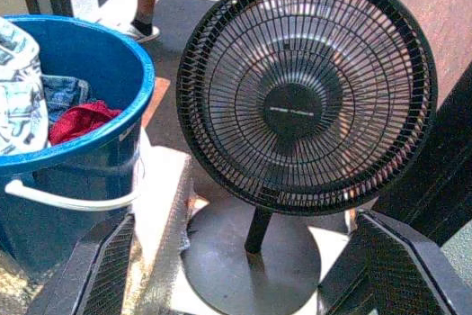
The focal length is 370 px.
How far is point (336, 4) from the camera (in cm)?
43.5
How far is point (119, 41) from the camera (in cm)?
51.2
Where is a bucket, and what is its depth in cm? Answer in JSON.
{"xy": [48, 200], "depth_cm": 34.7}
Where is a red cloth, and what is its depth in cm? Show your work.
Location: (83, 118)
Endpoints: (48, 135), (106, 106)
Size in the image = sqrt((106 - 48)^2 + (135 - 106)^2) = 65 px
Actual size ≈ 9.6 cm
Depth = focal length * actual size / size in the image = 370 * 9.6 / 65 = 54.6 cm
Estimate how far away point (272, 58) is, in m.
0.487
